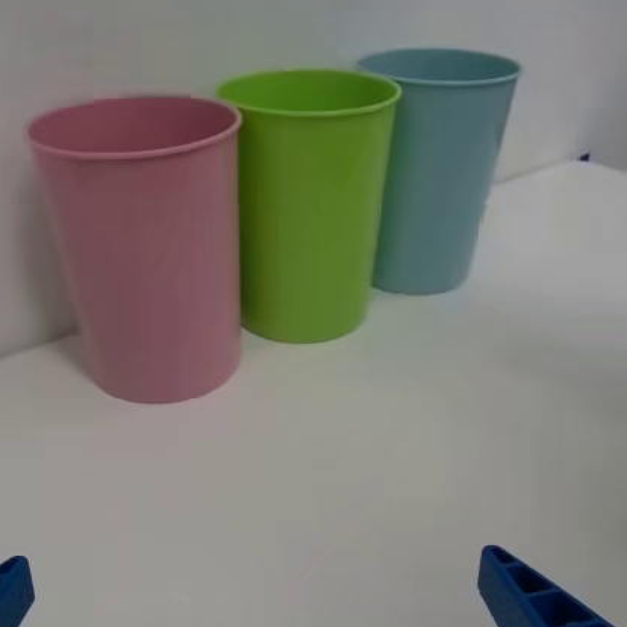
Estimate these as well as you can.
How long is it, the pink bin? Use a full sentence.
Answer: The longest measurement of the pink bin is around 26.6 centimetres.
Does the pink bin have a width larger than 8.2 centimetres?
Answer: Yes
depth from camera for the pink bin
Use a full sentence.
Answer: In this image, the depth of the pink bin is roughly 44.0 centimetres.
